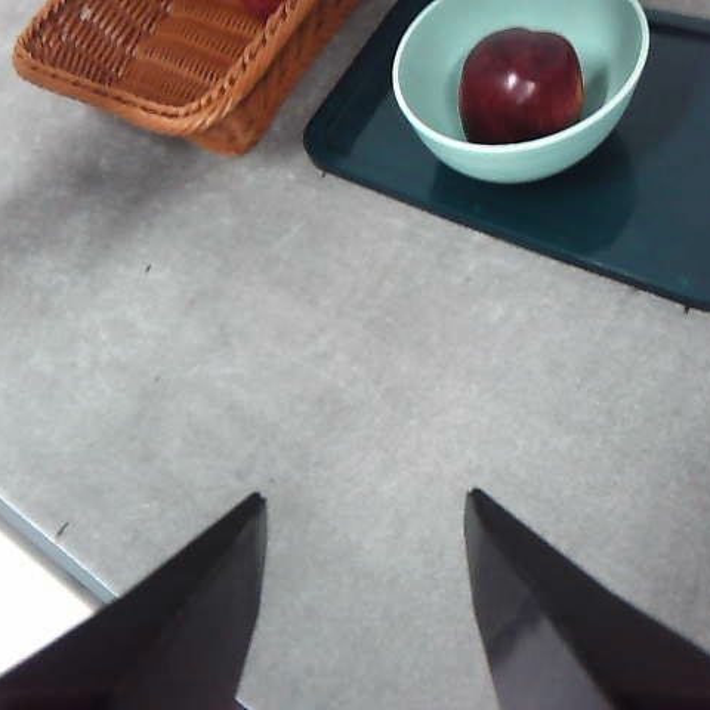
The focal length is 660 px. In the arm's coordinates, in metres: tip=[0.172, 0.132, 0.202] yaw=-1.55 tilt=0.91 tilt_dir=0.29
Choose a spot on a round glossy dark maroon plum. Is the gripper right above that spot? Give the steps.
Round glossy dark maroon plum: at (519, 85)
Going straight down, the gripper lands at: (502, 626)
Error right in the picture ≈ 0.038 m
Error up in the picture ≈ 0.228 m
Picture right, in the arm's axes = (cos(yaw), sin(yaw)) = (cos(-1.55), sin(-1.55)) = (0.021, -1.000)
Picture up, in the arm's axes = (-sin(yaw), cos(yaw)) = (1.000, 0.021)
Move = error right * picture right + error up * picture up = 0.038 * (0.021, -1.000) + 0.228 * (1.000, 0.021) = (0.229, -0.033) m
Target = tip + move = (0.172, 0.132) + (0.229, -0.033) = (0.401, 0.099) m
Length of the move = sqrt(0.229^2 + (-0.033)^2) = 0.231 m
Lined up (within 0.02 m)? 0.231 >= 0.02, so no
